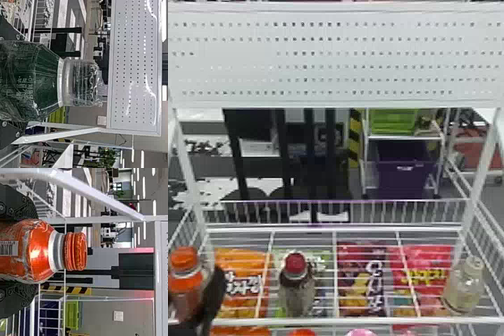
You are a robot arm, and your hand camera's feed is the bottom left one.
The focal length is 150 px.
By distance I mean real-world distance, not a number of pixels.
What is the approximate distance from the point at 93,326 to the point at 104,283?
2.058 ft

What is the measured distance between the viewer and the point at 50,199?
105.23 inches

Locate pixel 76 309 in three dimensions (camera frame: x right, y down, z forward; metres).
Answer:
(-0.083, 0.664, 1.771)

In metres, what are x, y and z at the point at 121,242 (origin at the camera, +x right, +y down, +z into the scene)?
(2.313, -0.582, 9.230)

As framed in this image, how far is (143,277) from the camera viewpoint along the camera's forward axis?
1310 millimetres

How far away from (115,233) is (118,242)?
90.4 cm

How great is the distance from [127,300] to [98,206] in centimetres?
638.3

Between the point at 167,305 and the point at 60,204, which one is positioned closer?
the point at 167,305

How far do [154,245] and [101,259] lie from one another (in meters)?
1.571

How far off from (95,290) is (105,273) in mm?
878

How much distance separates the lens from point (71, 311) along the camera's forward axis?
178.7 centimetres

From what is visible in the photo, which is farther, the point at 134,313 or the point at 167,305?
the point at 134,313

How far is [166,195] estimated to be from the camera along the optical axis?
14.710 feet

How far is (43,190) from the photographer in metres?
2.466

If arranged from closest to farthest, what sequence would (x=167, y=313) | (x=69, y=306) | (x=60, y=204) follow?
(x=167, y=313) < (x=69, y=306) < (x=60, y=204)

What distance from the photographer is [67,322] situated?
5.861 ft

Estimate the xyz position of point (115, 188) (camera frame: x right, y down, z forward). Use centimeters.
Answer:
(212.9, -422.4, 995.2)

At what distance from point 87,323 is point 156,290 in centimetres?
190.8

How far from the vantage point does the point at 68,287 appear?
207.9cm

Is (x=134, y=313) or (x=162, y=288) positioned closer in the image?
(x=162, y=288)

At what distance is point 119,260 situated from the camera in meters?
1.391

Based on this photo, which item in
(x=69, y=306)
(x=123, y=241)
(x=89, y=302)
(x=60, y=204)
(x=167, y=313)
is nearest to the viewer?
(x=167, y=313)

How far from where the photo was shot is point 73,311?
5.854ft
